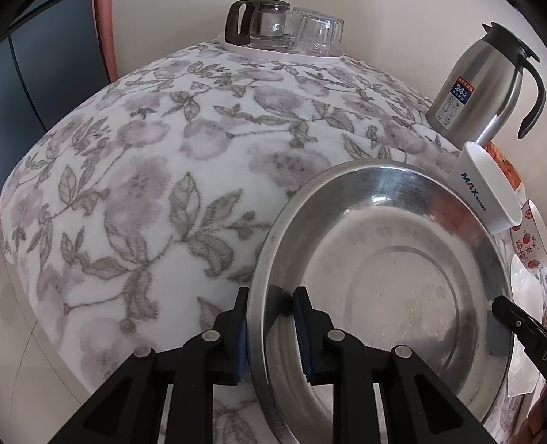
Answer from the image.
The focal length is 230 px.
<question>Checking: how far is the spot at (204, 98) from my camera right now, in inches? A rough figure will do. Just the number.</question>
<answer>9</answer>
<question>Distance of the spot at (220, 277) from the lens, in inches? A rough figure will do. Just the number.</question>
<answer>5</answer>
<question>The spot at (334, 251) is how far from the spot at (204, 98), in inches? A rough figure will do. Just the number.</question>
<answer>9</answer>
<question>Let me know the depth of the spot at (129, 334). (Unit: inches) A rough figure will do. Just the number.</question>
<answer>4</answer>
<question>camera to the spot at (285, 233) distance pls
(Unit: inches) A rough figure will do. Just the number.</question>
<answer>5</answer>
<question>How far does the camera sit from the spot at (334, 251), in inches? A rough figure will do. Just the number.</question>
<answer>6</answer>
